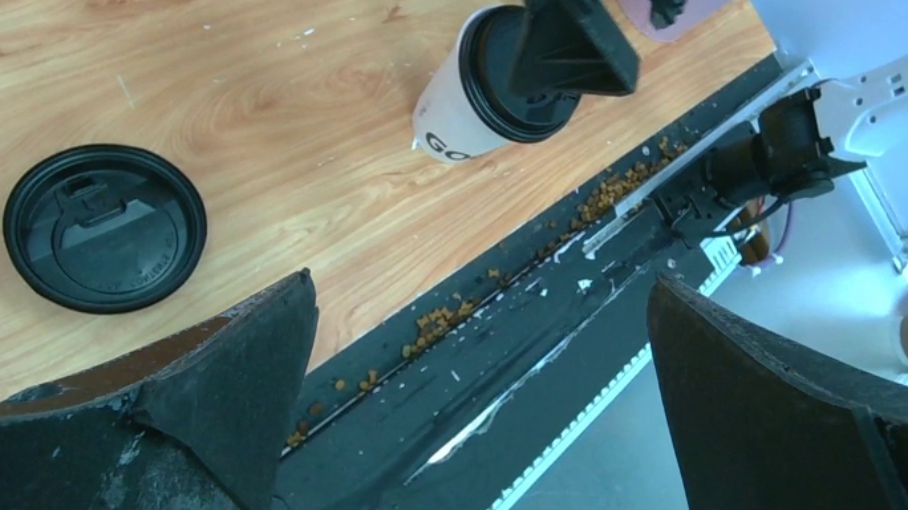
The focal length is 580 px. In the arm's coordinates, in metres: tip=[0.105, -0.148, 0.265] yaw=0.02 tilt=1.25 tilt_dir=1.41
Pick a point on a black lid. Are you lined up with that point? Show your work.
Black lid: pixel (102, 211)
Spot straight below the gripper: (290, 352)
Offset right in the picture ≈ -0.114 m
Offset up in the picture ≈ 0.067 m
Picture right, in the arm's axes = (cos(yaw), sin(yaw)) = (cos(0.02), sin(0.02)) = (1.000, 0.020)
Picture up, in the arm's axes = (-sin(yaw), cos(yaw)) = (-0.020, 1.000)
Move = offset right × picture right + offset up × picture up = -0.114 × (1.000, 0.020) + 0.067 × (-0.020, 1.000) = (-0.115, 0.065) m
Goal = tip + move = (0.105, -0.148) + (-0.115, 0.065) = (-0.010, -0.083) m
Length of the move = √((-0.115)² + 0.065²) = 0.132 m
Lined up (within 0.02 m)? 0.132 ≥ 0.02, so no
